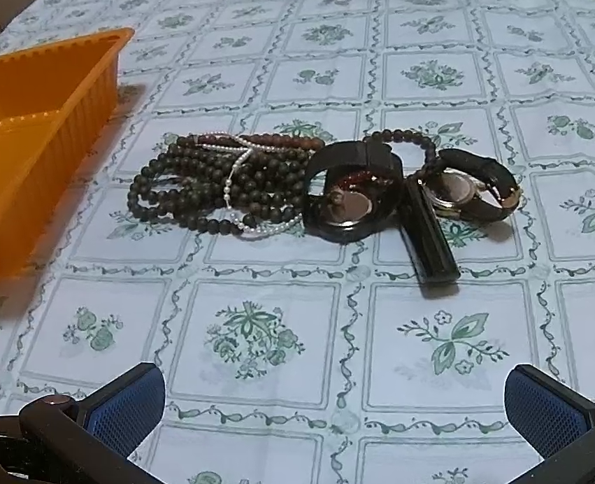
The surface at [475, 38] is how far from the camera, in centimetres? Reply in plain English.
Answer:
The estimated depth of the surface at [475, 38] from the camera is 43.9 centimetres.
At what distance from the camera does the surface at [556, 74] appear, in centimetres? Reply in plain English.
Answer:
The surface at [556, 74] has a depth from the camera of 38.6 centimetres.
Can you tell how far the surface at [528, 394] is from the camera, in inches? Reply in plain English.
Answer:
Along the camera's viewing axis, the surface at [528, 394] is 4.4 inches out.
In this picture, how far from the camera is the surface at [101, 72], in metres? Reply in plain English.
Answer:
The surface at [101, 72] has a depth from the camera of 0.386 metres.
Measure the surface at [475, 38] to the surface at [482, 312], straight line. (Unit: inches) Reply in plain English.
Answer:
Measured point to point, the surface at [475, 38] and the surface at [482, 312] are 11.9 inches apart.
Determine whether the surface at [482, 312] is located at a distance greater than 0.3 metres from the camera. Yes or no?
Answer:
No.
